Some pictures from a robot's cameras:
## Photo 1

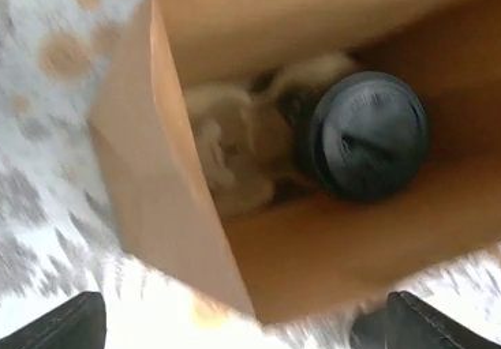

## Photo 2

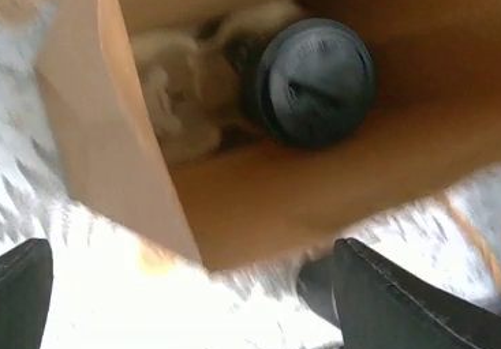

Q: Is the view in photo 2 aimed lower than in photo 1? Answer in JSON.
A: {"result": "yes"}
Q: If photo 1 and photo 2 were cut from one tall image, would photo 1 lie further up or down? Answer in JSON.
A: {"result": "up"}
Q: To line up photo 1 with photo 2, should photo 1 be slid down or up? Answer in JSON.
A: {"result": "up"}
